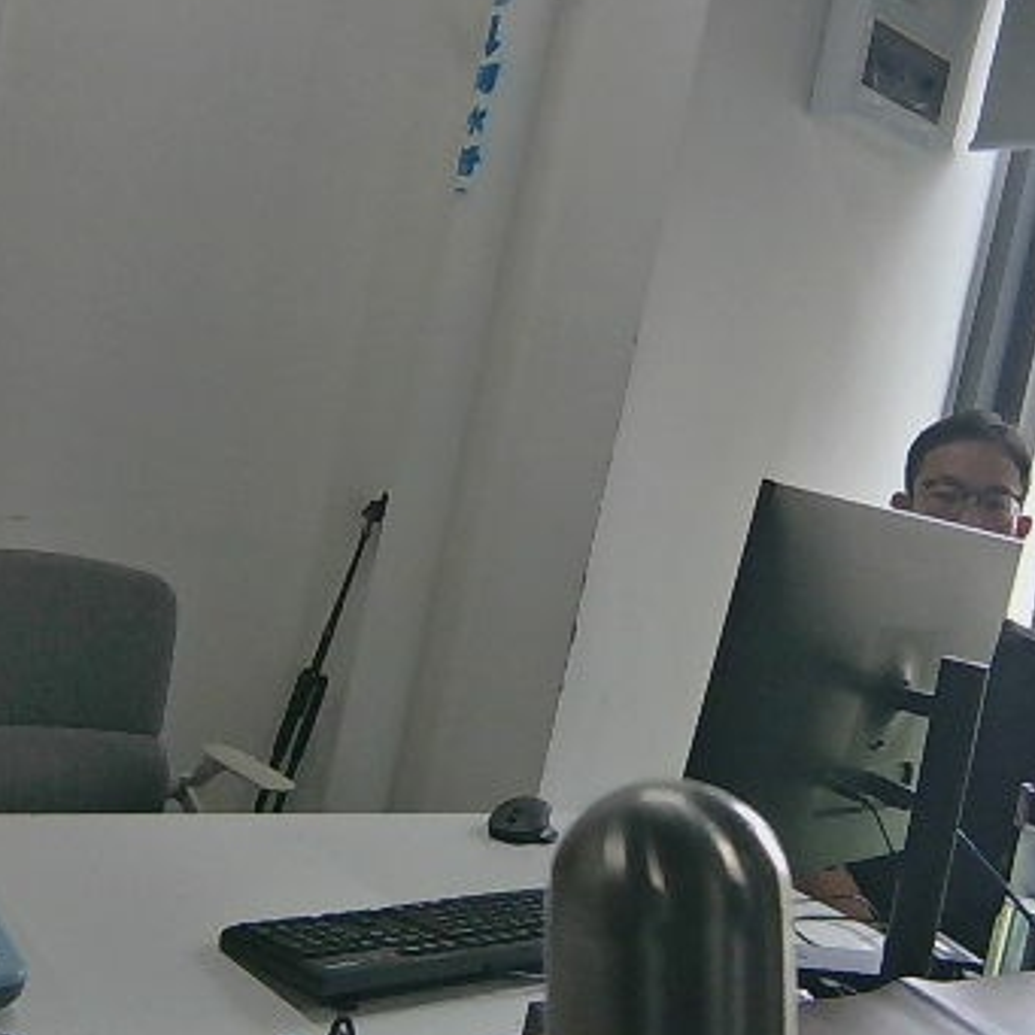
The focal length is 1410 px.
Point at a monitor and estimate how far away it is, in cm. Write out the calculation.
Pixel: (851, 602)
Edges: (797, 875), (892, 511)
Span in pixels = √((892 − 797)² + (875 − 511)²) = 376 px
Actual span ≈ 32.1 cm
Distance from the camera = focal length × actual span ÷ span in pixels = 1410 × 32.1 ÷ 376 = 120.4 cm
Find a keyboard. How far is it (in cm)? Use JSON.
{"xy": [344, 957], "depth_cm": 108.1}
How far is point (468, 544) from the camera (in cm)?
263.9
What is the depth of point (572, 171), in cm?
256.5
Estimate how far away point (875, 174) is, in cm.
278.0
